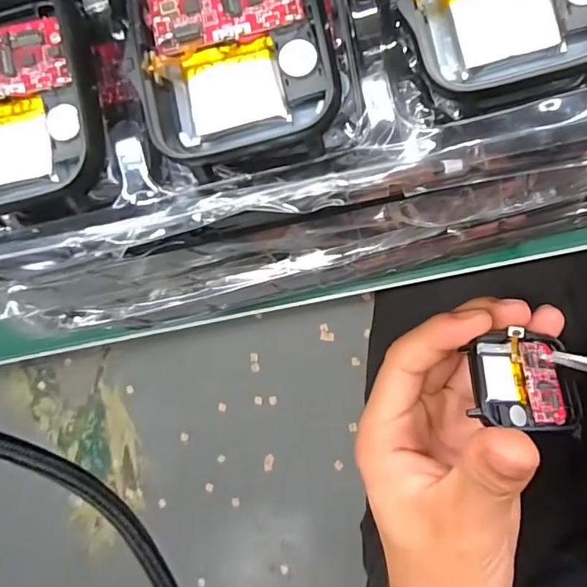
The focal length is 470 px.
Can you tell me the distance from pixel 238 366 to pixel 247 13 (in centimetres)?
96.1

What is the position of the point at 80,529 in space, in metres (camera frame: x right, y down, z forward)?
(-0.405, 0.448, 1.152)

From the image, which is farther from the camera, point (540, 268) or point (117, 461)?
point (117, 461)

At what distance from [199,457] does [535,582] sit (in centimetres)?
84.4

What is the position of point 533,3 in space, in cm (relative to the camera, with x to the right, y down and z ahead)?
(4.3, -5.2, 7.2)

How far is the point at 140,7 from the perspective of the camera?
0.296 feet

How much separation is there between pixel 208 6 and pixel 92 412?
114.3 centimetres

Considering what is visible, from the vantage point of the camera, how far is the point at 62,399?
1162 millimetres

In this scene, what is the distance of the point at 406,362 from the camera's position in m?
0.202

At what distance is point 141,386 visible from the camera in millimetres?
1085

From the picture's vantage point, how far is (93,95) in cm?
9.9

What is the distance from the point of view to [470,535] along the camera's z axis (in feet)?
0.615

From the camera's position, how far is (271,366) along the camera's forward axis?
1.029 metres

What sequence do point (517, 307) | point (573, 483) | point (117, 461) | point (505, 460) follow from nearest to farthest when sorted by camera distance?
1. point (505, 460)
2. point (517, 307)
3. point (573, 483)
4. point (117, 461)

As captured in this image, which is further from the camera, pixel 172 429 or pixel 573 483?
pixel 172 429

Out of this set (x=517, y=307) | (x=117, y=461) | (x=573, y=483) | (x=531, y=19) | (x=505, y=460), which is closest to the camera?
(x=531, y=19)

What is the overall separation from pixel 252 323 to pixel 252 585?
526 millimetres

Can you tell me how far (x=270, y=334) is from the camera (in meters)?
1.010

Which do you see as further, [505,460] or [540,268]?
[540,268]

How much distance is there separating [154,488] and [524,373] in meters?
1.073

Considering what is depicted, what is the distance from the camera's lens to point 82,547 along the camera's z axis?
118.5 cm

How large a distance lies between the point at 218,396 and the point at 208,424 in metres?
0.063

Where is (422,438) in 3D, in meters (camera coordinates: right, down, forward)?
(0.058, 0.061, 0.216)
